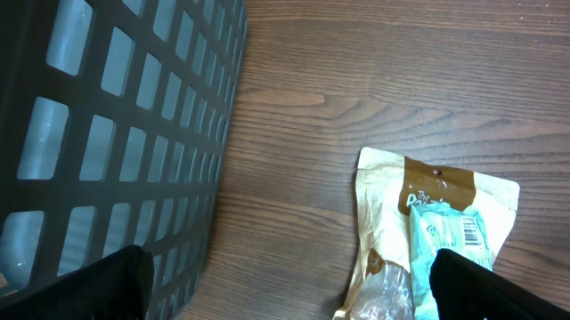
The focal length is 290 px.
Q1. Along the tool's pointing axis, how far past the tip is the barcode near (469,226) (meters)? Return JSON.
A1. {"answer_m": 0.132}

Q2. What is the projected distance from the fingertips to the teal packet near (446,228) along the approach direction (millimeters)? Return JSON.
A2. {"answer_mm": 125}

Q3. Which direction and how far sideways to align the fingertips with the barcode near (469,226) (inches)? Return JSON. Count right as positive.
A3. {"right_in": 6.4}

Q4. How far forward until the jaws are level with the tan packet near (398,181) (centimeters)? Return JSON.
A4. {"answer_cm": 16.6}

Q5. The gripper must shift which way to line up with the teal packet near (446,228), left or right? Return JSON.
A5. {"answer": "right"}

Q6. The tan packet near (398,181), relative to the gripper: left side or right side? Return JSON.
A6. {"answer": "right"}

